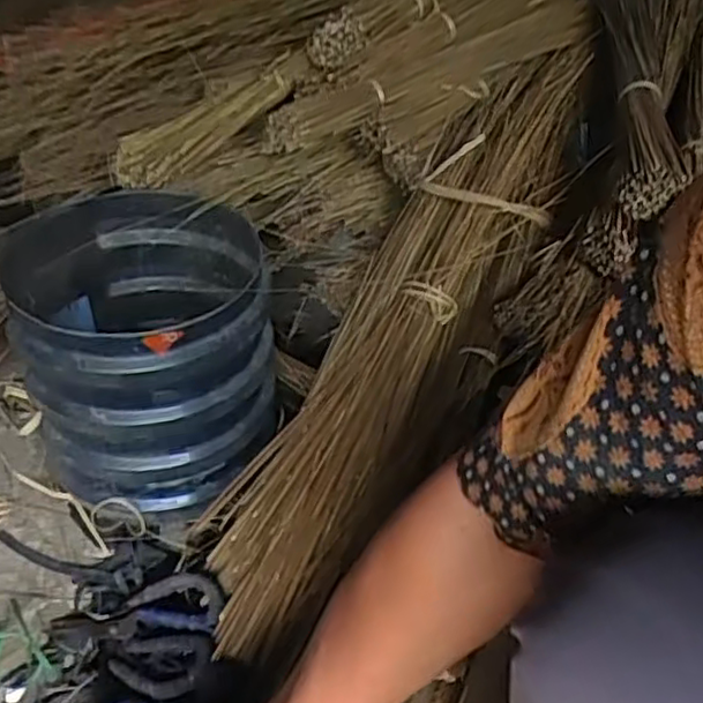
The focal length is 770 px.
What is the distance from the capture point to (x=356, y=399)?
2.657 feet

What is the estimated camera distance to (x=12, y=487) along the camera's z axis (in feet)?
2.90

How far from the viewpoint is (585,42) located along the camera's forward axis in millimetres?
1050

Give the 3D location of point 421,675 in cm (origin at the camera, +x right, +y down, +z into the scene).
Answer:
(4.2, 19.4, 45.4)

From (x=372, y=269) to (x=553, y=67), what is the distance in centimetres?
40.0

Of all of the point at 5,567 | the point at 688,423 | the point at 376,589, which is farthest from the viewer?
the point at 5,567

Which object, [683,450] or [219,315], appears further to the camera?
[219,315]

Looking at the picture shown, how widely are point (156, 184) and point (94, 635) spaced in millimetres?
474

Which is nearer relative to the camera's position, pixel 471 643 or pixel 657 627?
pixel 657 627

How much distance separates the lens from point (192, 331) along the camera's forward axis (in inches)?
27.04

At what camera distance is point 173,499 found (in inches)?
31.73

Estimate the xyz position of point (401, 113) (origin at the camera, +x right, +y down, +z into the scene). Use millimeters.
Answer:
(60, -286, 942)

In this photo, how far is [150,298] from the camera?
3.061 ft

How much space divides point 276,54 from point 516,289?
1.467ft

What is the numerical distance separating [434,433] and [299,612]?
0.23m

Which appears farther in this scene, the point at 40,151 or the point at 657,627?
the point at 40,151

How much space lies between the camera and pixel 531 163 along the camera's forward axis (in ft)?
3.15

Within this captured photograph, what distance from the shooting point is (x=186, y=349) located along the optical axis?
69.1 centimetres

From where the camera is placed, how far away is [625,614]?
0.27 metres

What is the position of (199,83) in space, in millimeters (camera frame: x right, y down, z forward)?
(-193, -339, 995)

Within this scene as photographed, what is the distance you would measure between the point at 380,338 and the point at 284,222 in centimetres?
22.8

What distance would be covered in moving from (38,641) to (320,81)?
71.5 centimetres

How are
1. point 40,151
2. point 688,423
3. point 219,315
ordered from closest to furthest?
point 688,423 < point 219,315 < point 40,151
